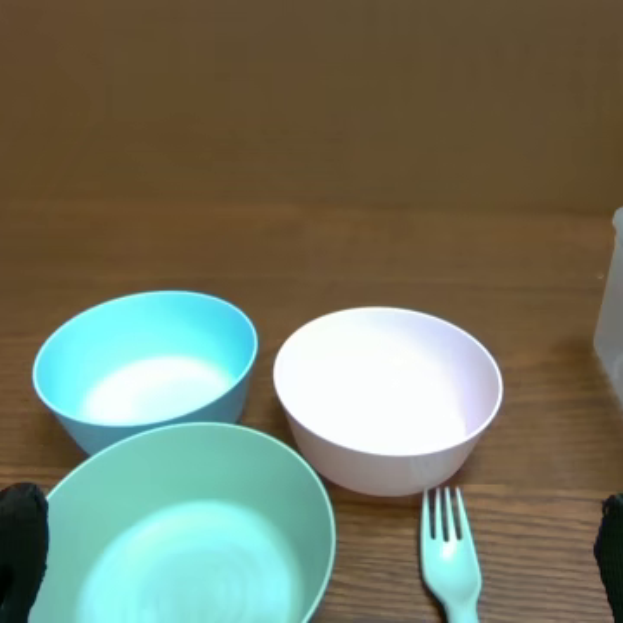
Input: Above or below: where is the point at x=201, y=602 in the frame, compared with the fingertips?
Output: Below.
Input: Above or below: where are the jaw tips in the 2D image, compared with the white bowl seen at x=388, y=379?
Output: Below.
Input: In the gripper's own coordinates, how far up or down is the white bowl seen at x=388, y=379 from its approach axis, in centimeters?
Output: Down by 11.6cm.
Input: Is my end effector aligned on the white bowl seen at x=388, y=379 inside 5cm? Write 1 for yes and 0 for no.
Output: 0
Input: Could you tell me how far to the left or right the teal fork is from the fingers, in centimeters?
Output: Right by 5.5cm.
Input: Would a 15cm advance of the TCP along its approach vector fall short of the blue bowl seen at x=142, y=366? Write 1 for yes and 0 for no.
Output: 1
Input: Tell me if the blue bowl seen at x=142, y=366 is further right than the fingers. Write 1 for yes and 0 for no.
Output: 0
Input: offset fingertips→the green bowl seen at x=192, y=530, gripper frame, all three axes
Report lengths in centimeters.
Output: Left by 6.2cm, down by 13.4cm and forward by 12.0cm.
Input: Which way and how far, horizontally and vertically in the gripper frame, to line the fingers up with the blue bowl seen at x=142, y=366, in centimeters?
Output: Left by 11.8cm and down by 11.6cm.
